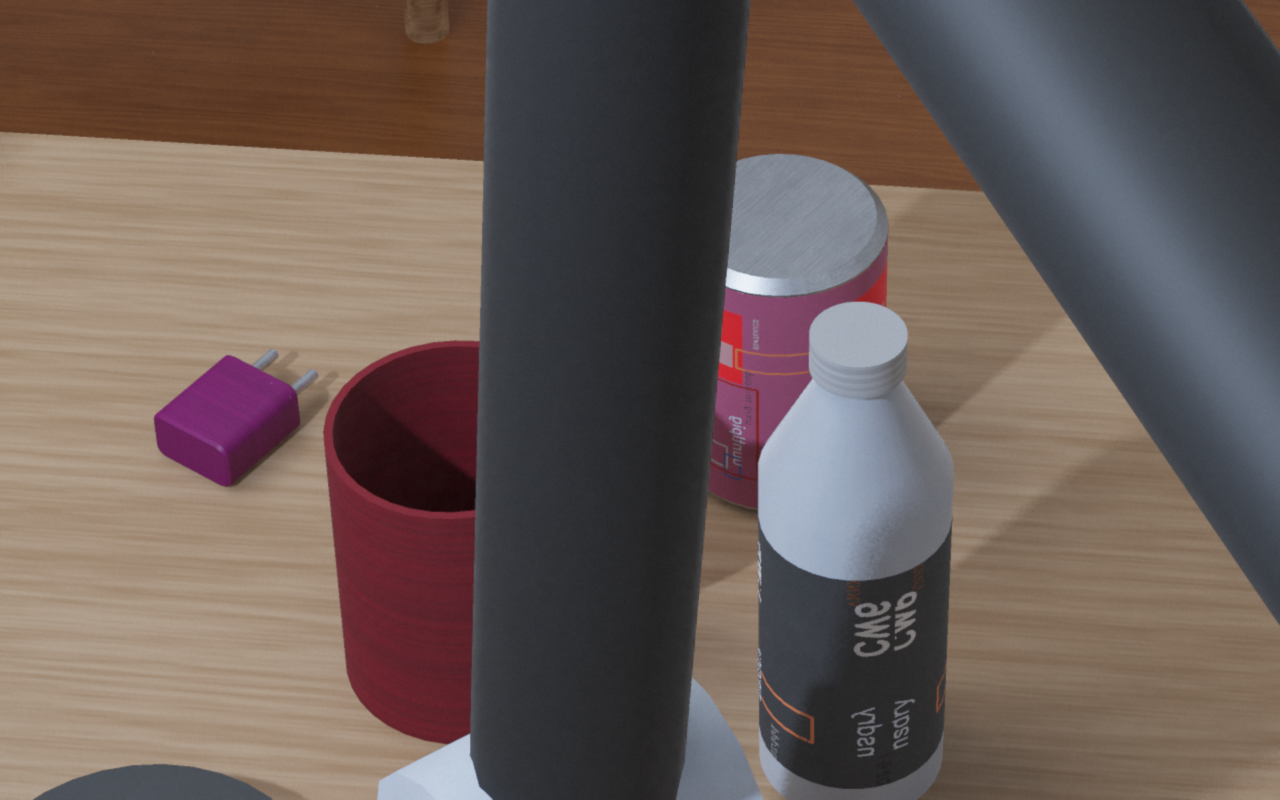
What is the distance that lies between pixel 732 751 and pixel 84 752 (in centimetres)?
29.8

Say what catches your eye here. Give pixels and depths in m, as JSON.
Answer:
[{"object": "bottle", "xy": [854, 573], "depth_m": 1.318}]

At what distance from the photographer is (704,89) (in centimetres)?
98.2

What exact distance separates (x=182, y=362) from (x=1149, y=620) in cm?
37.2

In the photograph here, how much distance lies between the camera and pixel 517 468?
1.082 meters

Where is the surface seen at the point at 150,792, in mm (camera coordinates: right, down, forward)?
(-159, 128, 1379)

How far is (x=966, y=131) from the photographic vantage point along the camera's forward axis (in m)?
0.800

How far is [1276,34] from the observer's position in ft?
8.831

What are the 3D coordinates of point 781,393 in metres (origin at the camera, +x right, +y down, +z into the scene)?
(0.049, -0.002, 1.458)

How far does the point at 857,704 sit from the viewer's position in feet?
4.456

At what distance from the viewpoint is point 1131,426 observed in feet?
5.024

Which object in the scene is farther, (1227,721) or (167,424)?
(167,424)

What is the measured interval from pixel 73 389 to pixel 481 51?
1164mm

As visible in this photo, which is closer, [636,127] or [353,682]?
[636,127]

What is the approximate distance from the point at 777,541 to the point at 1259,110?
564 mm

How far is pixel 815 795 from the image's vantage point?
4.567ft

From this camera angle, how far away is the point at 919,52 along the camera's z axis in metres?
0.805
